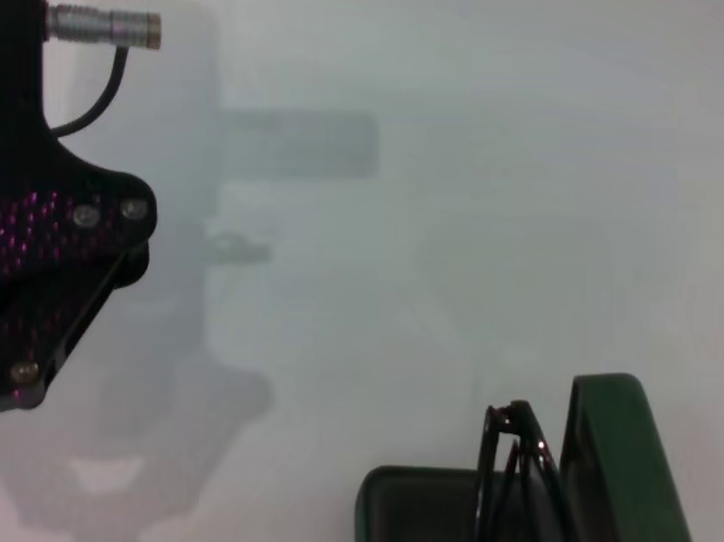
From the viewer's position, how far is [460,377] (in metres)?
0.330

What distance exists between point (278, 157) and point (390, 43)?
11.4cm

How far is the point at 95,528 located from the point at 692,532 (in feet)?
0.671

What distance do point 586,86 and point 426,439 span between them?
25.0 centimetres

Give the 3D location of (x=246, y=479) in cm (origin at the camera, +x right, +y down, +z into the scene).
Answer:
(-3.8, 6.9, 28.8)

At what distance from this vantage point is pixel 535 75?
0.467 metres

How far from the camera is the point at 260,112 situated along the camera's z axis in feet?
1.321

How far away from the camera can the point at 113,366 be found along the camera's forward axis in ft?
0.998

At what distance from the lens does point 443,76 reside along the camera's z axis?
17.66 inches

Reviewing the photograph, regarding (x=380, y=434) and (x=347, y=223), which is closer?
(x=380, y=434)

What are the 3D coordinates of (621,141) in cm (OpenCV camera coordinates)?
(13.7, -6.8, 44.5)

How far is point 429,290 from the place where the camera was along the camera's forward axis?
35.5cm

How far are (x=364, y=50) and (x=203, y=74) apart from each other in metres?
0.089

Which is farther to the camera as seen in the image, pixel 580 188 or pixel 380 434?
pixel 580 188

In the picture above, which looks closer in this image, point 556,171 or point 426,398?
point 426,398

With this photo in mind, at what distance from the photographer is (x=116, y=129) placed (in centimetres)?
37.6

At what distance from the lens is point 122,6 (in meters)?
0.431

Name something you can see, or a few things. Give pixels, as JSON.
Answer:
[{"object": "case", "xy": [620, 473]}, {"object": "glasses", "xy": [514, 473]}]
